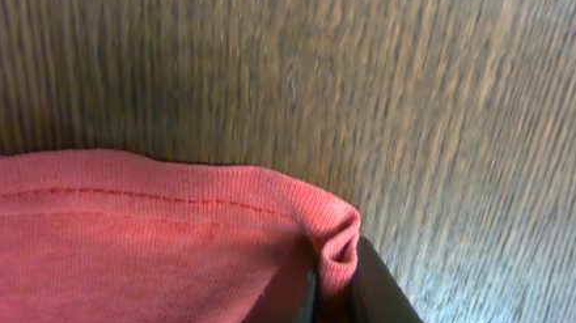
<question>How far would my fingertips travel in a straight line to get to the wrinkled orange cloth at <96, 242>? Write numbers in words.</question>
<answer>five centimetres</answer>
